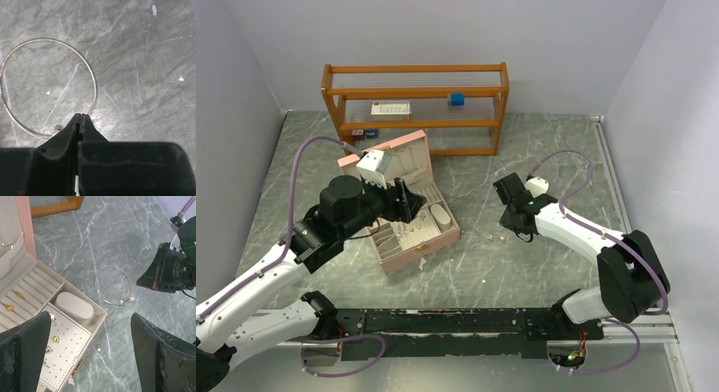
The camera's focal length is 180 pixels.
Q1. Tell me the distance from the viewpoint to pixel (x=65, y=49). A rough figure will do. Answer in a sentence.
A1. It's 173 mm away.

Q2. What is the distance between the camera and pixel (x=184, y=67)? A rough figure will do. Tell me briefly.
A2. 168 mm, roughly.

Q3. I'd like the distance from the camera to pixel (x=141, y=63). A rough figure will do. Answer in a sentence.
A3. I'd say 170 mm.

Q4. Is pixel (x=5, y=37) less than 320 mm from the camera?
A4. yes

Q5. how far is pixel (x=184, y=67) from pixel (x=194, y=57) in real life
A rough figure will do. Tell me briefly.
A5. Best guess: 12 mm.

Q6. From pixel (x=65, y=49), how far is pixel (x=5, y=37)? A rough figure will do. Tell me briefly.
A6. About 64 mm.

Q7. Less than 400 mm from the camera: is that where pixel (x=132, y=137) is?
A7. yes

